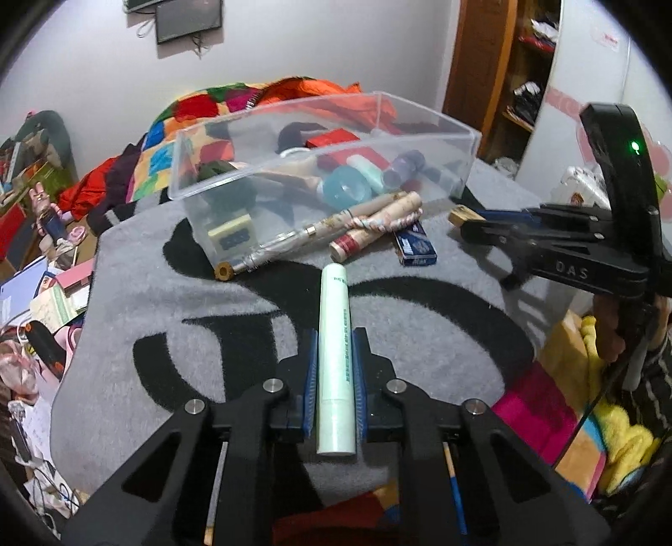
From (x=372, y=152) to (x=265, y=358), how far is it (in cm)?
14.5

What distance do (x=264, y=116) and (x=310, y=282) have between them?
7.89 inches

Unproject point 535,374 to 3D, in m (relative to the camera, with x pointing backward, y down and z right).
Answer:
(-0.122, 0.067, 0.131)

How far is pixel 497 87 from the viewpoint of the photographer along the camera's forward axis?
90.7cm

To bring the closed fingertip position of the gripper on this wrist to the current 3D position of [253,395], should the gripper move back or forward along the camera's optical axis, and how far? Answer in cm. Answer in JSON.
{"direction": "back", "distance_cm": 6.1}

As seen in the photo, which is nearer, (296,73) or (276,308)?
(276,308)

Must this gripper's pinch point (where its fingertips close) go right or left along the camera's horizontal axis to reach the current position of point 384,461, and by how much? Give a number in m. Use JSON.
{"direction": "right", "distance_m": 0.023}

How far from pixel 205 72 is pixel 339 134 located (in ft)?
5.188

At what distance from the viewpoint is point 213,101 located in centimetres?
65.5

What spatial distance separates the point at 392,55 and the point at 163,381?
232.3 cm

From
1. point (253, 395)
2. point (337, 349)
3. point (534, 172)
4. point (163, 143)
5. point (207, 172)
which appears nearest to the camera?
point (253, 395)

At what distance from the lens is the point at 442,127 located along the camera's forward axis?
0.225m

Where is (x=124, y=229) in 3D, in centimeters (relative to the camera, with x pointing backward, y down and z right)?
(-20.1, -4.3, -22.4)

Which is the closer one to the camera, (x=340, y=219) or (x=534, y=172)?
(x=340, y=219)

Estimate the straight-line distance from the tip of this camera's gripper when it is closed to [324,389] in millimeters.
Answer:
38

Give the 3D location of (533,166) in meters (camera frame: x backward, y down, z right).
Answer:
(-0.974, -0.545, 1.028)

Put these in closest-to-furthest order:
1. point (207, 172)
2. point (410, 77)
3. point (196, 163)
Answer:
1. point (207, 172)
2. point (196, 163)
3. point (410, 77)

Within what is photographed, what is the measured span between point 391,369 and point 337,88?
2.123 feet

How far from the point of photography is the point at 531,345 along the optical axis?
0.433 feet

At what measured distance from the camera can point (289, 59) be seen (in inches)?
50.28

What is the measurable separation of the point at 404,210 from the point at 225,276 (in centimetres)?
13.7

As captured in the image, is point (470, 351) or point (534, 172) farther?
point (534, 172)

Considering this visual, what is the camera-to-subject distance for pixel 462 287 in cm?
16.5

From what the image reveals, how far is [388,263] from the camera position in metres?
0.180

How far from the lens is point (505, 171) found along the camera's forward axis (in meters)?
1.262

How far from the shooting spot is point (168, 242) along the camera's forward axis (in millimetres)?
193

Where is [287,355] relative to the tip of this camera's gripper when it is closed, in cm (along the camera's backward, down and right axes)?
(-0.2, 1.1, -2.6)
